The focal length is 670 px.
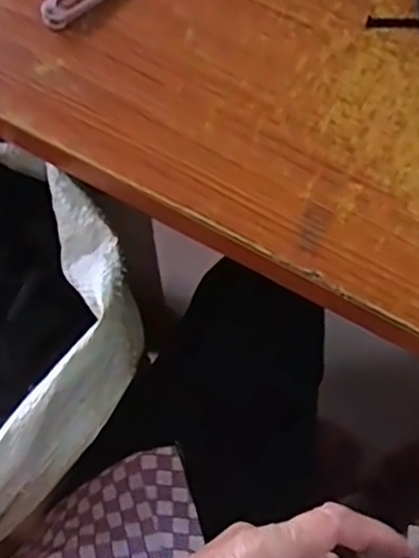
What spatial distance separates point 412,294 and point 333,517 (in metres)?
0.139

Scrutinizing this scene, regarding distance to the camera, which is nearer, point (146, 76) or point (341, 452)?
point (146, 76)

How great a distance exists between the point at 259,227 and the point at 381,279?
7.7 centimetres

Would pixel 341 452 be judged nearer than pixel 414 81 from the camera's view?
No

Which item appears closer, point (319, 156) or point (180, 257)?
point (319, 156)

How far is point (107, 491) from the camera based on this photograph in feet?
1.444

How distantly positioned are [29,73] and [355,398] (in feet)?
2.179

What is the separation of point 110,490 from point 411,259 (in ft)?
0.795

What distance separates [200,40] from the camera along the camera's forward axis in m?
0.447

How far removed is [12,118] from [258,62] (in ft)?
0.514

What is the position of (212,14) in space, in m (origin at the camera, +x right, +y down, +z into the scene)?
(0.002, -0.171, 0.453)

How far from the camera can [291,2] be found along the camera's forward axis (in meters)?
0.455

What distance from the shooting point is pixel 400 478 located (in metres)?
0.885

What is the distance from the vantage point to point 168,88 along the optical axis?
43.3 cm

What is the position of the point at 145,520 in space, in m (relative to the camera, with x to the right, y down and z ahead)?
(-0.041, 0.154, 0.419)

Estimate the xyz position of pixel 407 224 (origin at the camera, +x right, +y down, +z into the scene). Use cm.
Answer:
(11.6, -3.1, 40.0)

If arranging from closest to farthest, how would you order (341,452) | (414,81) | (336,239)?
(336,239)
(414,81)
(341,452)

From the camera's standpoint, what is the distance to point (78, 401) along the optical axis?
41.1 cm

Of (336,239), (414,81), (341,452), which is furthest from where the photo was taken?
(341,452)

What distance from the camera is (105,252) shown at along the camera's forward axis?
43.2 cm

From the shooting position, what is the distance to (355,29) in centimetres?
45.0

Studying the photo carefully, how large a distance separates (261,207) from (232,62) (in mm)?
103

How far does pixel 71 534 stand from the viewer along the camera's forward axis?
424 millimetres
